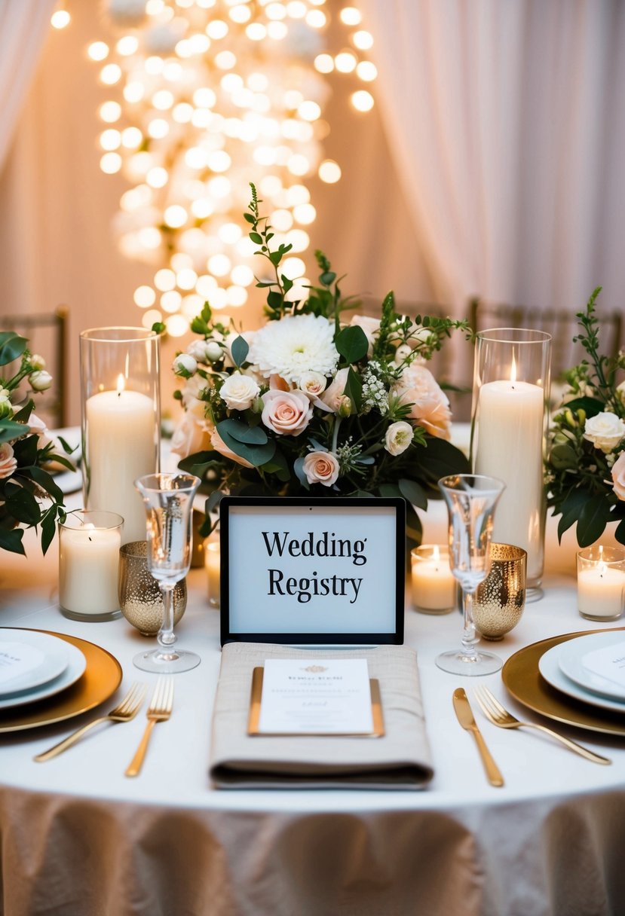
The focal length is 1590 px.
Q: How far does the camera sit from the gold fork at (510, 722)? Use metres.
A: Its depth is about 1.322 metres.
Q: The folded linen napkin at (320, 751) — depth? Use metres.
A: 1.236 metres from the camera.
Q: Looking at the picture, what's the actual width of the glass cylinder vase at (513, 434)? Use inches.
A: It's about 3.0 inches across.
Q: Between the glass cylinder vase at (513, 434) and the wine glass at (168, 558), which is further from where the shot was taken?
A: Looks like the glass cylinder vase.
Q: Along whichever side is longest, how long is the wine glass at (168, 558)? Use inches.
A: It's about 6.7 inches long.
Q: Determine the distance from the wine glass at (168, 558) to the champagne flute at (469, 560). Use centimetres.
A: Best guess: 26.0 centimetres.
